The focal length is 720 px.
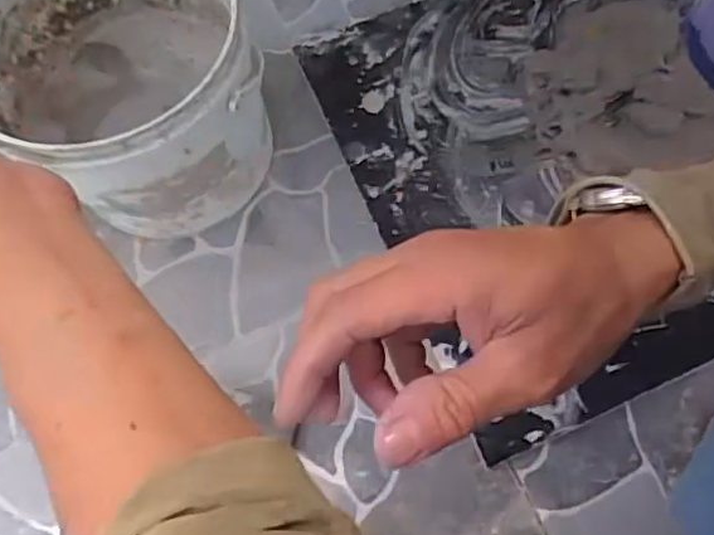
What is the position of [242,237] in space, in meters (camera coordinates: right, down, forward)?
(-0.097, -0.029, 0.639)

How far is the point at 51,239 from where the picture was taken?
0.980 ft

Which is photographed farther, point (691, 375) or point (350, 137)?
point (350, 137)

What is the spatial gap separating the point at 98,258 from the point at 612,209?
0.707ft

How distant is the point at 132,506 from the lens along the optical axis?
0.23 metres

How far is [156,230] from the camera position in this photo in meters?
0.63

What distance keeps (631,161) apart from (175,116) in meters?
0.39

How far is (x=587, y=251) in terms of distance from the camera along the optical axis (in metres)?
0.27

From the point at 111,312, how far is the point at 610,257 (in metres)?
0.19

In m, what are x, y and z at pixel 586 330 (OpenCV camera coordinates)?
(0.082, 0.022, 0.250)

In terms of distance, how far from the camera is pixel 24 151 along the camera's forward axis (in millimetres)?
477

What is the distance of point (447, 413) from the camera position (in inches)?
9.63

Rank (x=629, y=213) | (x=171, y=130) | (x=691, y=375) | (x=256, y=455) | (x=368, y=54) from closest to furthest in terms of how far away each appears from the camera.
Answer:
(x=256, y=455)
(x=629, y=213)
(x=171, y=130)
(x=691, y=375)
(x=368, y=54)

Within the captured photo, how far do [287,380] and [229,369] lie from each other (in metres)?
0.36

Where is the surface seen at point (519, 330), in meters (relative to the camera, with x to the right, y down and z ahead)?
(0.058, 0.021, 0.249)

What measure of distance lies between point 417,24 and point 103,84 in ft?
0.97

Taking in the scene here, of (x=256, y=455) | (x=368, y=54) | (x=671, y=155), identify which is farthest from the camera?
(x=368, y=54)

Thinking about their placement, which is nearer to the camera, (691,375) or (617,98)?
(691,375)

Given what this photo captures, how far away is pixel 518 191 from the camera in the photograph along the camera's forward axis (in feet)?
2.03

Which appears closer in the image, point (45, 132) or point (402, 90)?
point (45, 132)

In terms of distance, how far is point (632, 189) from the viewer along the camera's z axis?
288 millimetres

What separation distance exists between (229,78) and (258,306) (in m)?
0.20

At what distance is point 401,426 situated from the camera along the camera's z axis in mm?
245
